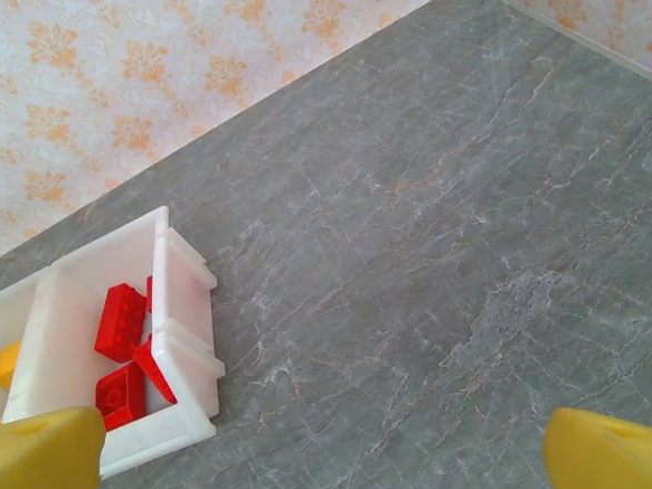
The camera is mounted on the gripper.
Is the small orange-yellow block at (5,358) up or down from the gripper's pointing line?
down
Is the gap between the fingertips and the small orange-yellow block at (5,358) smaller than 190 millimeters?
no
